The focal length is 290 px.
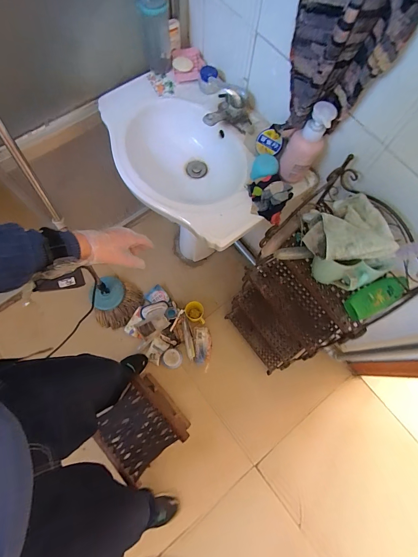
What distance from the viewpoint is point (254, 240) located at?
1.36 m

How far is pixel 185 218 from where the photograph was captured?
2.375ft

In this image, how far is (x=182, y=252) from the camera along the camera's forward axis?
4.627 feet

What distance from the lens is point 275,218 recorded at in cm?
70.2

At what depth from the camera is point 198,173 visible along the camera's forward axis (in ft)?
2.89

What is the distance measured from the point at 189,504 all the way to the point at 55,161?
1659 millimetres

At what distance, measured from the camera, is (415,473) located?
1230 mm

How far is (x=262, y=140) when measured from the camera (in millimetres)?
751

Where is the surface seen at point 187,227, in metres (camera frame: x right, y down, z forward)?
(-0.055, -0.130, 0.729)

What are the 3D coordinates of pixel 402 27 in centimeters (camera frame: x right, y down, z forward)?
(28.3, -36.7, 42.0)

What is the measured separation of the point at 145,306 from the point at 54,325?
45.2cm

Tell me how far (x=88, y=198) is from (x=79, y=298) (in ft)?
2.04

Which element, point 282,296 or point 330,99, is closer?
point 330,99

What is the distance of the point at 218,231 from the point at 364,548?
1368mm

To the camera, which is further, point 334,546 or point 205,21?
point 334,546

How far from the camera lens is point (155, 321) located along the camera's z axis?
1.21m

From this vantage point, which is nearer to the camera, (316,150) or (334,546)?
(316,150)

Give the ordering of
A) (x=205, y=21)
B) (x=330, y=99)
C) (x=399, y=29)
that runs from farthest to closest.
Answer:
1. (x=205, y=21)
2. (x=330, y=99)
3. (x=399, y=29)

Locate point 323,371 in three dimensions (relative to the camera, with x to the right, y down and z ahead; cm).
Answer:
(50.2, 40.8, 126.3)

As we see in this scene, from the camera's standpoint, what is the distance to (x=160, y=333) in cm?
123.7

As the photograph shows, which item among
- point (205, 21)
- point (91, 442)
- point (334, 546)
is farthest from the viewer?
point (334, 546)

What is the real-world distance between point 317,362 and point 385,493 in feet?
2.00

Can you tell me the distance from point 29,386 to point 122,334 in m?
0.76
